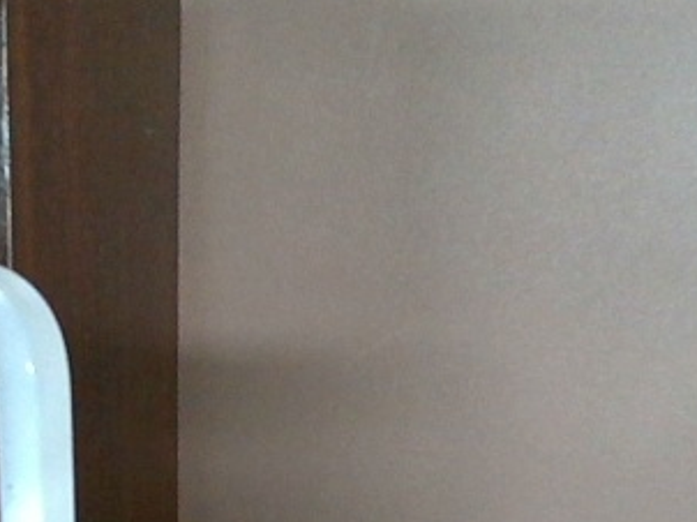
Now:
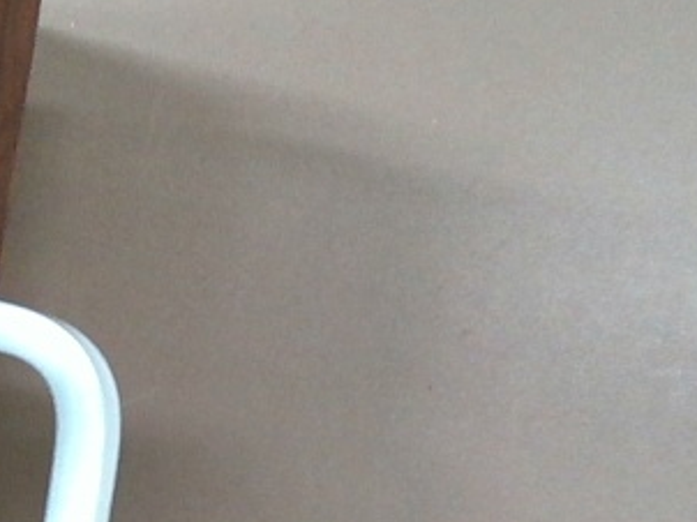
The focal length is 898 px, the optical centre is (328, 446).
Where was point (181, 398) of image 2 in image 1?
[433, 330]
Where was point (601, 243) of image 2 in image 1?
out of view
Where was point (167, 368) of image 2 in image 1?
[416, 301]
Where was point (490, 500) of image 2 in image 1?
out of view
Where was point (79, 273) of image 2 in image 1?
[315, 215]
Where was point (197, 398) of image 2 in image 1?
[450, 328]
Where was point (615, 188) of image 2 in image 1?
out of view
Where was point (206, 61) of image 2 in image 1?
out of view
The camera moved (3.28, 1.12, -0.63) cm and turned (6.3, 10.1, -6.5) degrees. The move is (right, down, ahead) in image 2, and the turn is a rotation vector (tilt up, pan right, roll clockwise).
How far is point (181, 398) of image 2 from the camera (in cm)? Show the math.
In image 1: (433, 330)
Lens distortion: small
With the camera's turn undone = (433, 330) rotated by (-6.3, -10.1, 6.5) degrees = (281, 433)
Shift in x = 281 − 181 = 100 px
Pixels from centre = 281 − 328 = -47 px
Depth = (focal length × move right − pixels from centre × move ahead) ÷ shift = (898 × 3.28 − (-47) × (-0.63)) ÷ 100 = (2945.44 − 29.61) ÷ 100 = 2915.83 ÷ 100 = 29.2 cm
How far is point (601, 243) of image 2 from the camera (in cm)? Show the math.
In image 1: out of view, so can't triangulate
Depth by eye ≈ 28.0 cm
